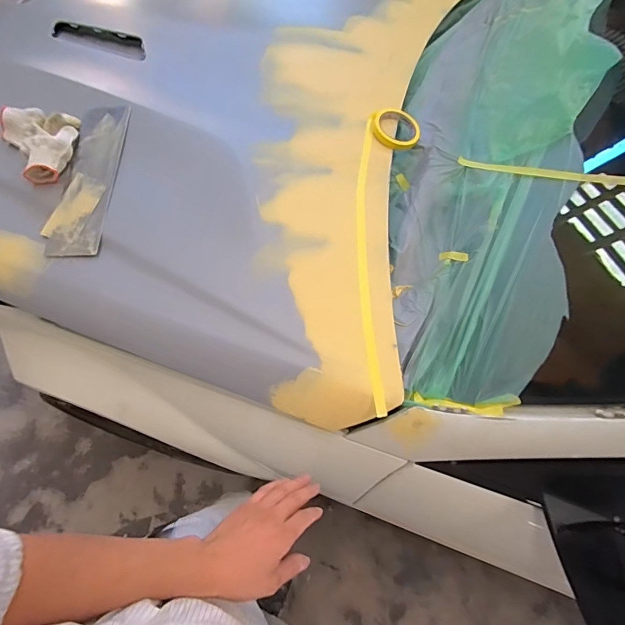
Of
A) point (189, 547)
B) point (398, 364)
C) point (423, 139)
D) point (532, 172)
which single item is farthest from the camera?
point (423, 139)

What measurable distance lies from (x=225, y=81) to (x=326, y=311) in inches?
30.87

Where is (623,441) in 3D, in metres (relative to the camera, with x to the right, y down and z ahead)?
(0.358, 0.148, 0.456)

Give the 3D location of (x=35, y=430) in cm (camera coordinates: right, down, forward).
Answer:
(-92.4, 39.5, 132.3)

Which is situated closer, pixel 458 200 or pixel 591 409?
pixel 591 409

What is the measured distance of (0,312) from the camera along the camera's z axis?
817mm

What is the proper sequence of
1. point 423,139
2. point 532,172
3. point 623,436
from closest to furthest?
point 623,436, point 532,172, point 423,139

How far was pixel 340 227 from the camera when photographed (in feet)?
2.224

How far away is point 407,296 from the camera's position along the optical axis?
666mm

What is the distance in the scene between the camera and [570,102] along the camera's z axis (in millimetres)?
675

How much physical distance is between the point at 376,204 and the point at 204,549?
0.576 meters

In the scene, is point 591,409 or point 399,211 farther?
point 399,211

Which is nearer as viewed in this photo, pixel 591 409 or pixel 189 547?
pixel 189 547

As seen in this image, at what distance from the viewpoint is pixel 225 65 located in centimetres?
108.5

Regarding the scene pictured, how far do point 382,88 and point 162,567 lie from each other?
0.904m

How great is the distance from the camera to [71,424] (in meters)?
1.342

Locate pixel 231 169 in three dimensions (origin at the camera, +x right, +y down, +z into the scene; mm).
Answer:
(-143, -251, 695)

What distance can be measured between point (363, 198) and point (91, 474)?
123.4cm

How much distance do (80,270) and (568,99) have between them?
0.883m

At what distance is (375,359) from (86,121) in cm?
71.7

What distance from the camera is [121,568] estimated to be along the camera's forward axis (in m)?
0.347

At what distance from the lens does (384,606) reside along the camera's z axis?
1149 millimetres

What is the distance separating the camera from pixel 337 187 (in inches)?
28.01
